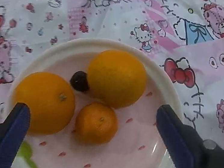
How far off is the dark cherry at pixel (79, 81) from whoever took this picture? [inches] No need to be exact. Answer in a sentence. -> The dark cherry at pixel (79, 81) sits 8 in from the camera.
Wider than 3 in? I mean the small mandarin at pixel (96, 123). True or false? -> false
